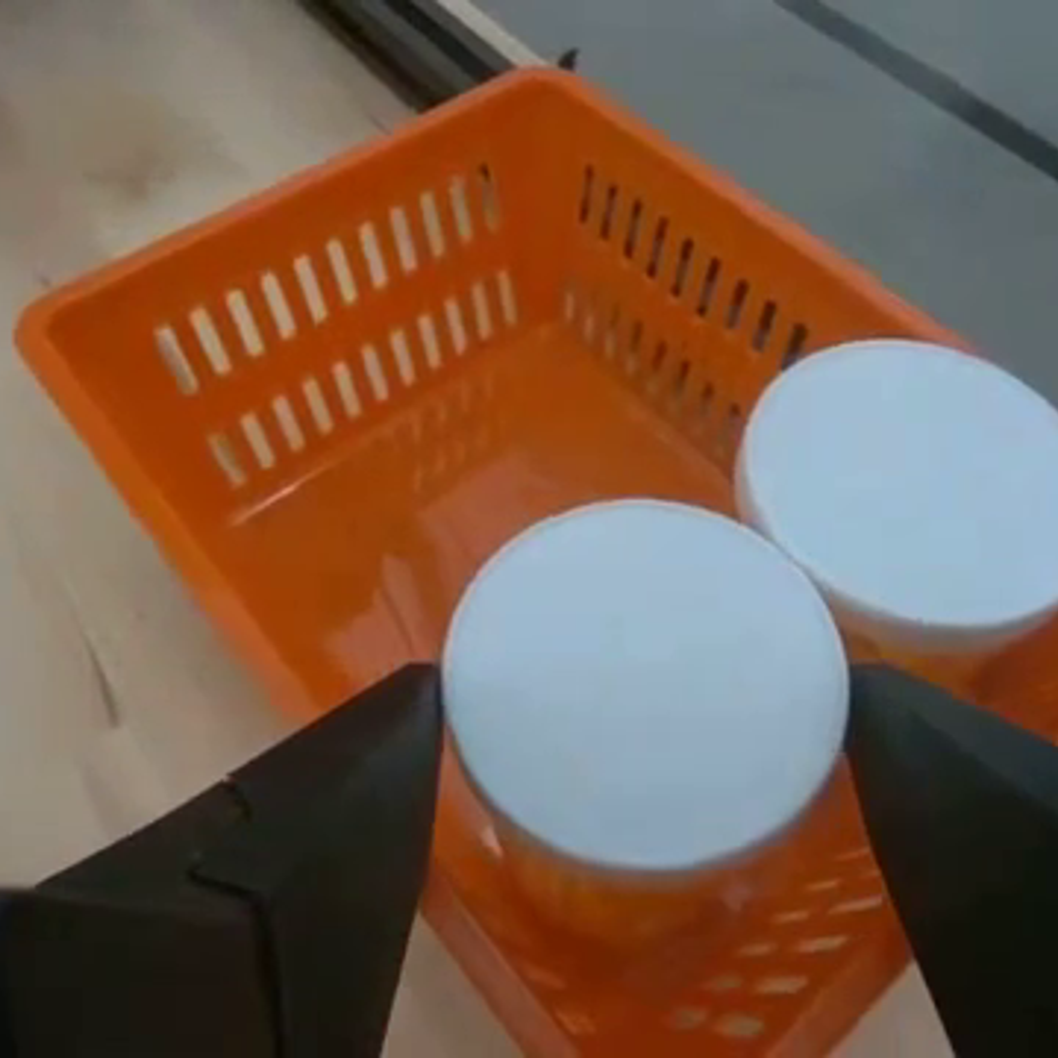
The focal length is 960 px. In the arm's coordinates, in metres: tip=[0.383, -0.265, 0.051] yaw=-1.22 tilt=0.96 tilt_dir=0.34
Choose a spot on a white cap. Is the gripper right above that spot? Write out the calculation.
White cap: pixel (642, 659)
Going straight down, the gripper lands at: (647, 697)
Error right in the picture ≈ -0.001 m
Error up in the picture ≈ 0.001 m
Picture right, in the arm's axes = (cos(yaw), sin(yaw)) = (cos(-1.22), sin(-1.22)) = (0.344, -0.939)
Picture up, in the arm's axes = (-sin(yaw), cos(yaw)) = (0.939, 0.344)
Move = error right × picture right + error up × picture up = -0.001 × (0.344, -0.939) + 0.001 × (0.939, 0.344) = (0.001, 0.001) m
Target = tip + move = (0.383, -0.265) + (0.001, 0.001) = (0.384, -0.264) m
Distance to move = √(0.001² + 0.001²) = 0.001 m
Lined up (within 0.02 m)? 0.001 < 0.02, so yes
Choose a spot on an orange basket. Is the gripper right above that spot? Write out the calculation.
Orange basket: pixel (456, 342)
Going straight down, the gripper lands at: (647, 697)
Error right in the picture ≈ -0.031 m
Error up in the picture ≈ 0.106 m
Picture right, in the arm's axes = (cos(yaw), sin(yaw)) = (cos(-1.22), sin(-1.22)) = (0.344, -0.939)
Picture up, in the arm's axes = (-sin(yaw), cos(yaw)) = (0.939, 0.344)
Move = error right × picture right + error up × picture up = -0.031 × (0.344, -0.939) + 0.106 × (0.939, 0.344) = (0.089, 0.066) m
Target = tip + move = (0.383, -0.265) + (0.089, 0.066) = (0.472, -0.199) m
Distance to move = √(0.089² + 0.066²) = 0.111 m
Lined up (within 0.02 m)? 0.111 ≥ 0.02, so no
